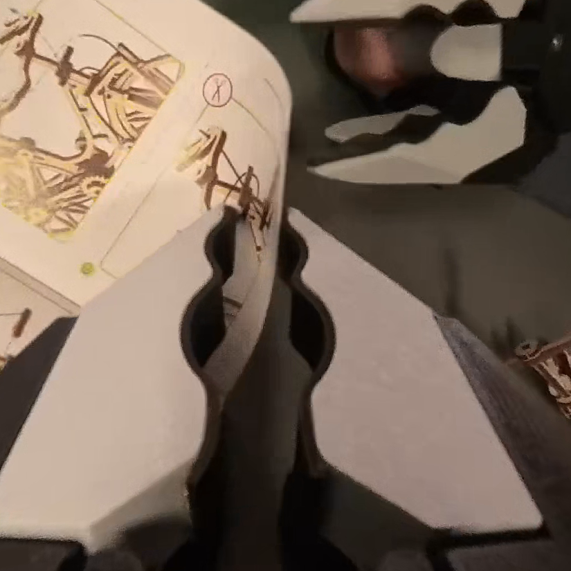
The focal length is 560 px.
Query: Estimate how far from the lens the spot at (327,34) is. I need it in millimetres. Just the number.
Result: 302
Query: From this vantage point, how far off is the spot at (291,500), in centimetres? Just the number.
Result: 16.2
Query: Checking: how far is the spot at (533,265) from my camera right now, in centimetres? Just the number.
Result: 31.1
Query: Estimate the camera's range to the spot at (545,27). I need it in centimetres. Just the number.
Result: 20.2
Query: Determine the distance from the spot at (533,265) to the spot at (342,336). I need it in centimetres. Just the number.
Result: 25.2
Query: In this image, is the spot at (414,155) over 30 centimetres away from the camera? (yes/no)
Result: No
